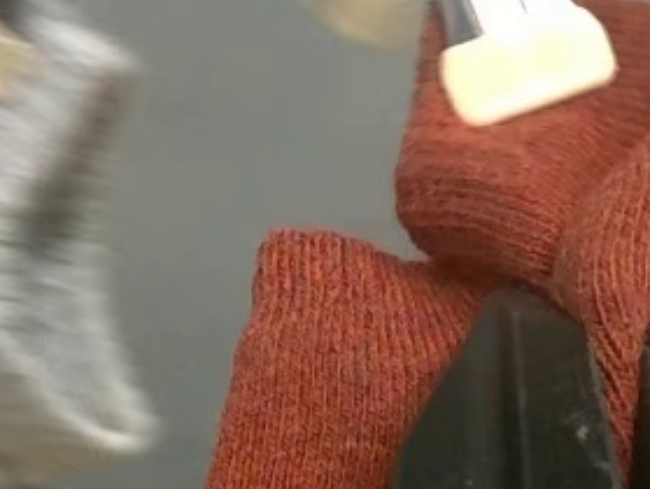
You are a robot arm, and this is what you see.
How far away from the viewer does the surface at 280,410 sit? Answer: Its depth is about 4 in.
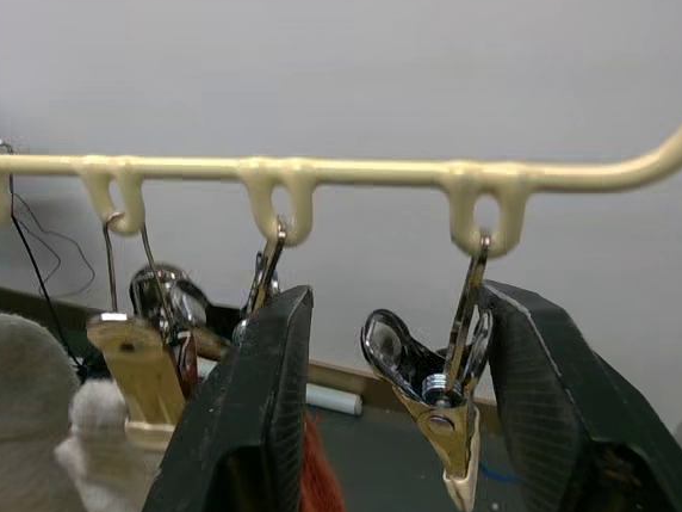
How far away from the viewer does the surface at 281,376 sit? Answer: Its depth is about 3 in.
